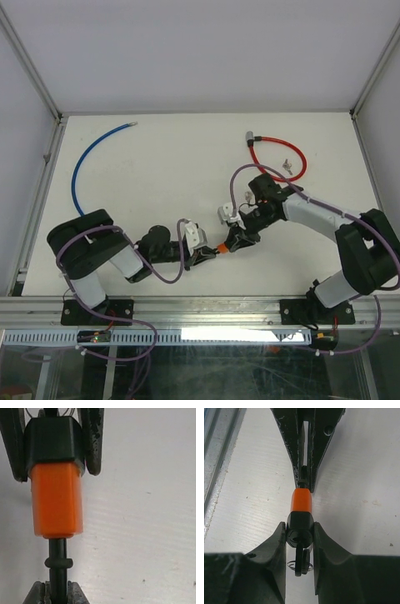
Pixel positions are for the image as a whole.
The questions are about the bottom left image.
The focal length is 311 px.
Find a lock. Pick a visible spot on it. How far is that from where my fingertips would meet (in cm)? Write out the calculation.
Where the fingertips would meet: pixel (60, 590), depth ≈ 14.9 cm
Lock: pixel (55, 498), depth ≈ 11.2 cm
Forward = object depth - fingertip depth = 11.2 - 14.9 = -3.7 cm
Right of the fingertips ≈ -0.2 cm
Down from the fingertips ≈ -3.7 cm
Straight-line distance = sqrt(forward^2 + right^2 + down^2) = sqrt((-3.7)^2 + (-0.2)^2 + (-3.7)^2) = 5.2 cm
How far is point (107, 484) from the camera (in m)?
0.199
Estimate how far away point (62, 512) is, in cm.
11.2
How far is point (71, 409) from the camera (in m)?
0.212
